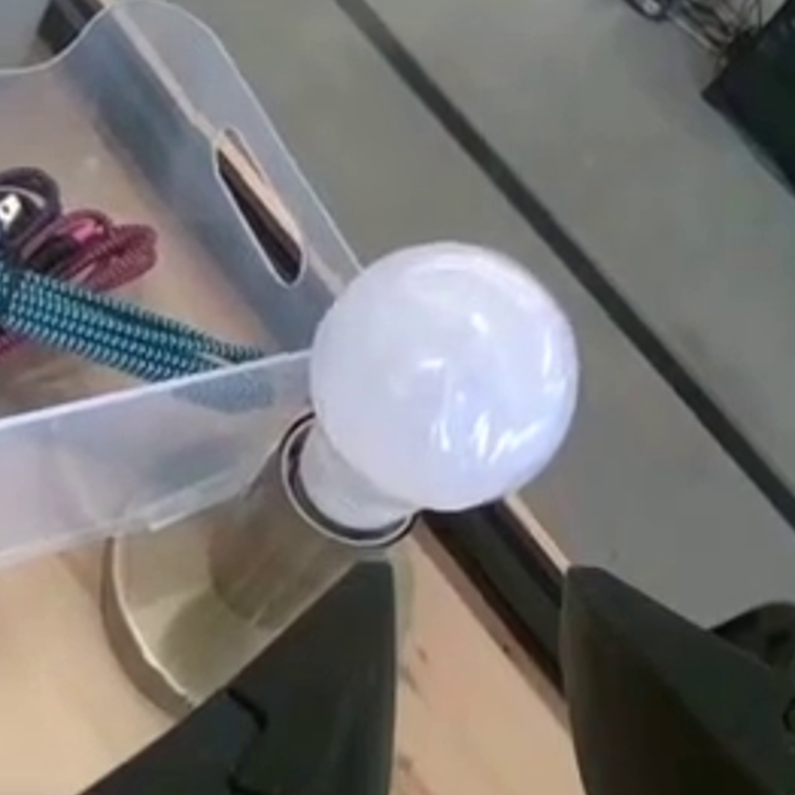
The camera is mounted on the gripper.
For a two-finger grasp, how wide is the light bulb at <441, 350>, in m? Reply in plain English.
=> Measured across, the light bulb at <441, 350> comes to 0.056 metres.
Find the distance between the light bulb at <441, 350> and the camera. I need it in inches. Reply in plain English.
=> The depth of the light bulb at <441, 350> is 7.9 inches.
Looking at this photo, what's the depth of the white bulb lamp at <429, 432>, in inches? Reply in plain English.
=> The white bulb lamp at <429, 432> lies at roughly 7.9 inches from the camera.
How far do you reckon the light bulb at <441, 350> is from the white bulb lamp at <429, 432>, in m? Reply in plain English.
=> The light bulb at <441, 350> and the white bulb lamp at <429, 432> are 0.017 metres apart.
